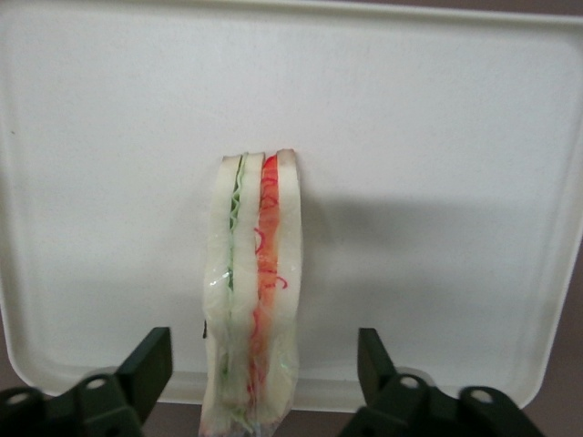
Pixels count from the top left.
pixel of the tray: x=437, y=136
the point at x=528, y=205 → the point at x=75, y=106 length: 29 centimeters
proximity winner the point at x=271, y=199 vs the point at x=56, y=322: The point at x=271, y=199
